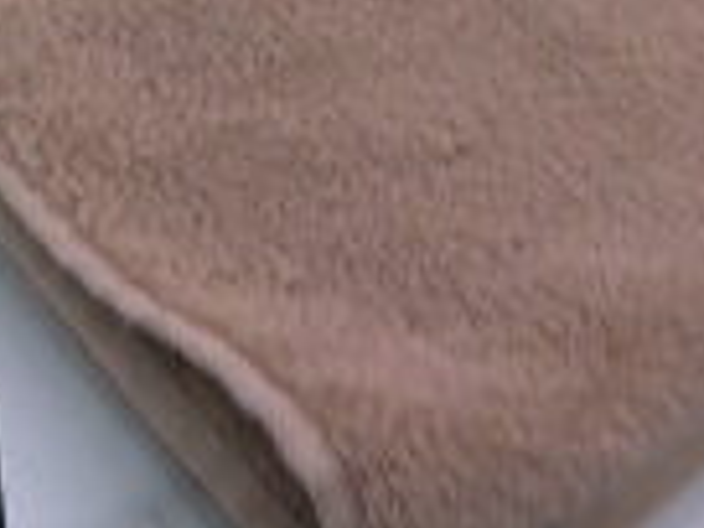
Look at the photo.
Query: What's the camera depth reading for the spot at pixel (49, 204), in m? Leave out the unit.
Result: 0.172
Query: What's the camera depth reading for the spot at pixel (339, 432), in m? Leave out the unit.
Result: 0.132
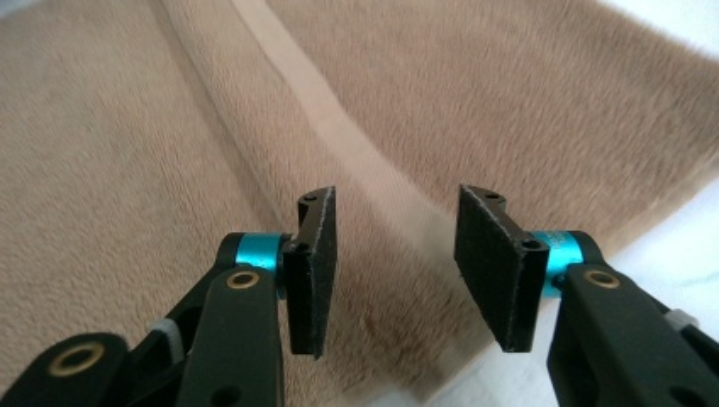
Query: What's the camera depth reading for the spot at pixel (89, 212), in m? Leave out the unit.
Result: 0.175
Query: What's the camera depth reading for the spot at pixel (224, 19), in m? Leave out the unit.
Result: 0.231
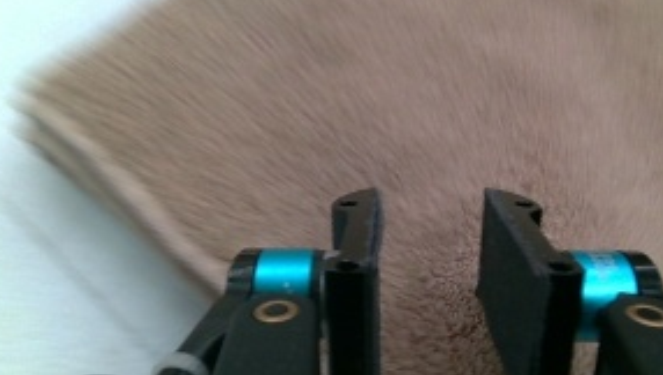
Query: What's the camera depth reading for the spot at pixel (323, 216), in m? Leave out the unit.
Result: 0.135
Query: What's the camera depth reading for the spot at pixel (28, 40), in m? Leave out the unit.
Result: 0.184
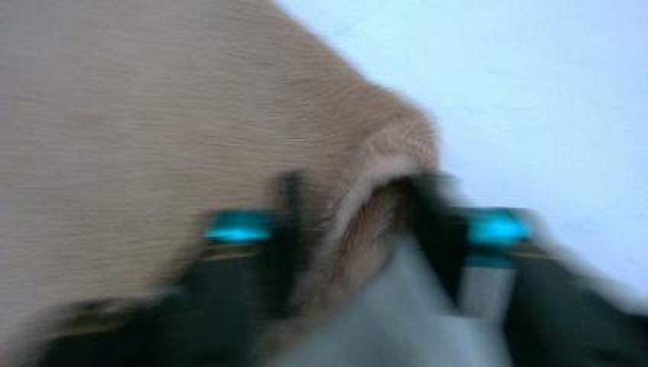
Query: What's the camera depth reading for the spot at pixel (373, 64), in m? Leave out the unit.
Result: 0.141
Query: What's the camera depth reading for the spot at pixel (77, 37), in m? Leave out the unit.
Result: 0.204
